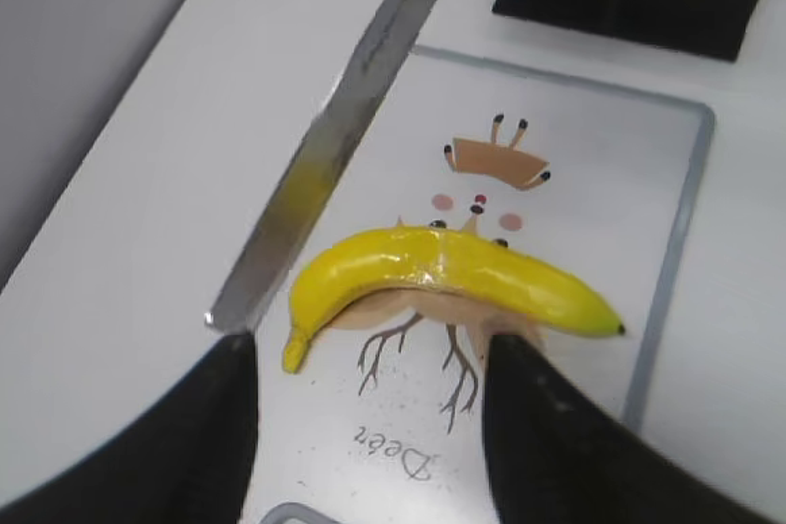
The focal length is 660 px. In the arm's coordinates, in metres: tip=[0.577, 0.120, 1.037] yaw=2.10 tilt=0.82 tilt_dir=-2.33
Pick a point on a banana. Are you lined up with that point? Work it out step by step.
Banana: at (449, 273)
Where the gripper would land, going straight down: (500, 467)
Error right in the image ≈ -0.017 m
Error up in the image ≈ 0.096 m
Image right, in the arm's axes = (cos(yaw), sin(yaw)) = (cos(2.10), sin(2.10)) = (-0.505, 0.863)
Image up, in the arm's axes = (-sin(yaw), cos(yaw)) = (-0.863, -0.505)
Move = error right × image right + error up × image up = -0.017 × (-0.505, 0.863) + 0.096 × (-0.863, -0.505) = (-0.074, -0.063) m
New position = tip + move = (0.577, 0.120) + (-0.074, -0.063) = (0.503, 0.057) m
Distance to move = √((-0.074)² + (-0.063)²) = 0.097 m
Lined up (within 0.02 m)? 0.097 ≥ 0.02, so no
